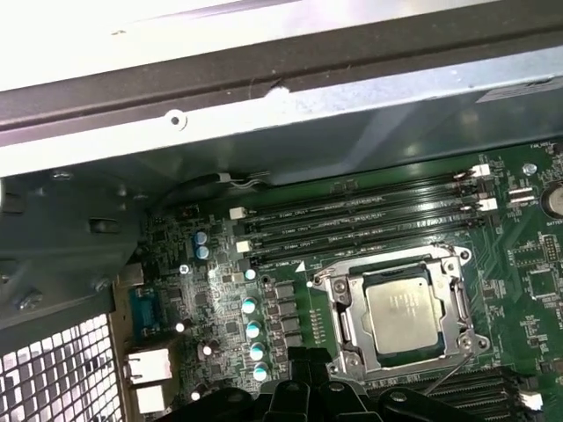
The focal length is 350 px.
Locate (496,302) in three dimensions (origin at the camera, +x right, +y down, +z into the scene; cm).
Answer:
(13.6, 5.5, 21.7)

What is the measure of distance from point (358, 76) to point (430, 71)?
1.6 centimetres

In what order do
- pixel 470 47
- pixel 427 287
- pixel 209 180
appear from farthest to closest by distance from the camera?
pixel 427 287 → pixel 209 180 → pixel 470 47

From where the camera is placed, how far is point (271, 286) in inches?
8.69

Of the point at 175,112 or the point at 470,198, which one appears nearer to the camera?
the point at 175,112

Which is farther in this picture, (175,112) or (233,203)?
(233,203)

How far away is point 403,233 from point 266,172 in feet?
0.31

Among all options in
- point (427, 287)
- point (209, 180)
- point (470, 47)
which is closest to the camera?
point (470, 47)

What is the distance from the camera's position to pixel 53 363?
14.1 cm

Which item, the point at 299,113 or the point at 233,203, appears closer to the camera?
the point at 299,113

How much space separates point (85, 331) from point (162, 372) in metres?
0.05

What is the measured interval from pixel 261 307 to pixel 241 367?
0.130 ft

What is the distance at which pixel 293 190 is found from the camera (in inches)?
8.82

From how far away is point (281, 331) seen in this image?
0.715 feet

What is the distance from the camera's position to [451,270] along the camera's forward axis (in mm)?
214

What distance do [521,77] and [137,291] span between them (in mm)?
216

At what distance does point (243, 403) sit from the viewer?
0.333 feet

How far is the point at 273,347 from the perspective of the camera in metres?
0.22

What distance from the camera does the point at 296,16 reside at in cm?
25.8

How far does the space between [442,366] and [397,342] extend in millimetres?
34

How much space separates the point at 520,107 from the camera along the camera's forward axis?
0.14 metres

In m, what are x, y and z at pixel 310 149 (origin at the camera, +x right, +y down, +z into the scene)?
(0.014, -0.031, 0.162)

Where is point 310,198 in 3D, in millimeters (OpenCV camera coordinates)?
(20, -11, 223)
